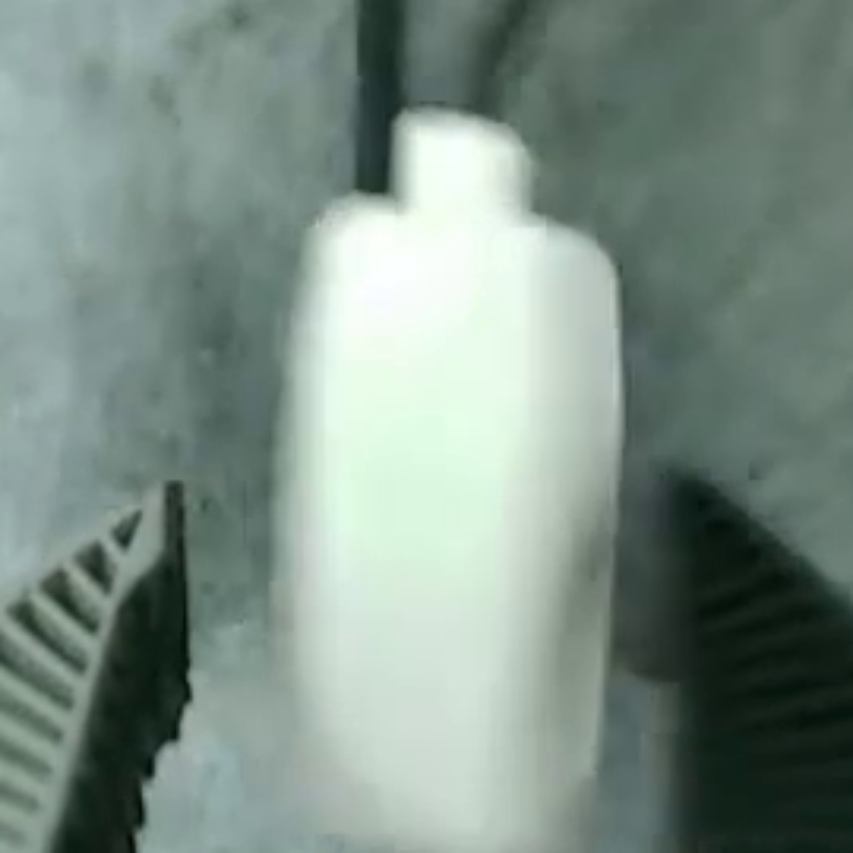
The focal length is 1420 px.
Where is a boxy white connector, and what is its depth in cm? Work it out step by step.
Position in the image: (453, 418)
Opposite edges: (283, 480), (614, 501)
Apparent size = √((614 − 283)² + (501 − 480)²) = 332 px
True size ≈ 2.6 cm
Distance from the camera = focal length × true size ÷ apparent size = 1420 × 2.6 ÷ 332 = 11.1 cm
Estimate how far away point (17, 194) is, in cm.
13.0
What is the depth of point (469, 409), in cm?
10.7
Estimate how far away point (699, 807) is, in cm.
8.7
